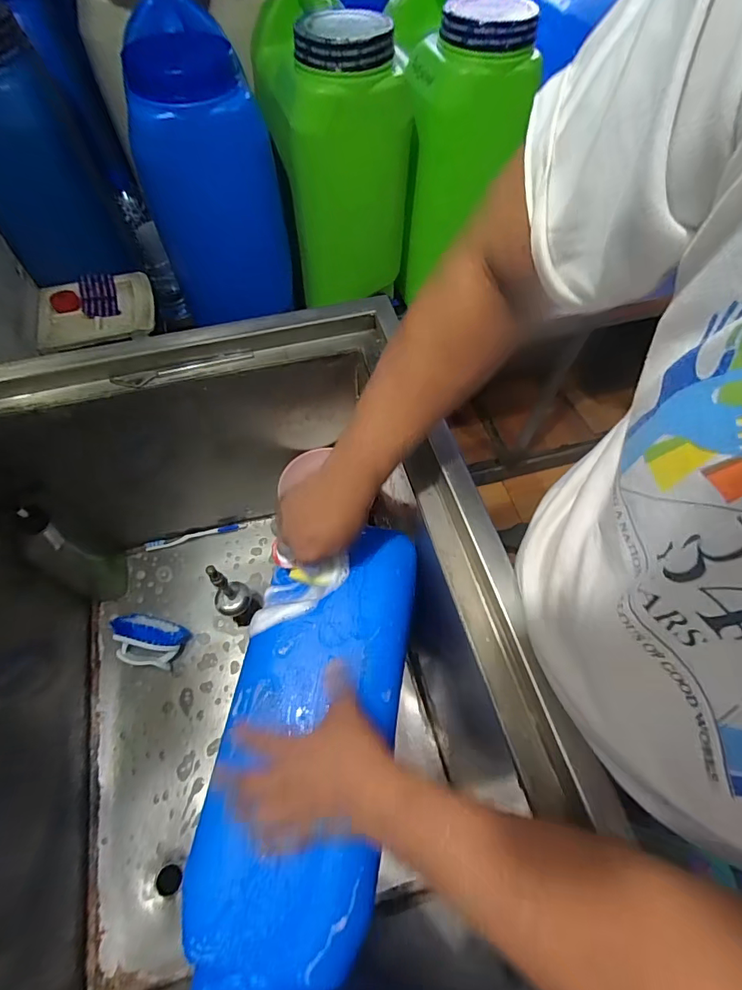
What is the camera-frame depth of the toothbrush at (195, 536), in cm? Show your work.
Opposite edges: (141, 548), (249, 523)
Physical size parallel to the image plane ~ 21.0 cm
Size in the image = sqrt((249 - 141)**2 + (548 - 523)**2) = 111 px
Focal length ~ 450 px
Distance = focal length * physical size / size in the image = 450 * 21.0 / 111 = 85.1 cm
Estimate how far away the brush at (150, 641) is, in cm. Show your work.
Opposite edges: (109, 626), (190, 639)
Physical size parallel to the image plane ~ 13.8 cm
Size in the image = sqrt((190 - 109)**2 + (639 - 626)**2) = 82 px
Distance = focal length * physical size / size in the image = 450 * 13.8 / 82 = 75.7 cm
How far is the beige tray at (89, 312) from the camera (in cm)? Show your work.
Opposite edges: (37, 321), (154, 300)
Physical size parallel to the image plane ~ 18.6 cm
Size in the image = sqrt((154 - 37)**2 + (321 - 300)**2) = 119 px
Distance = focal length * physical size / size in the image = 450 * 18.6 / 119 = 70.3 cm
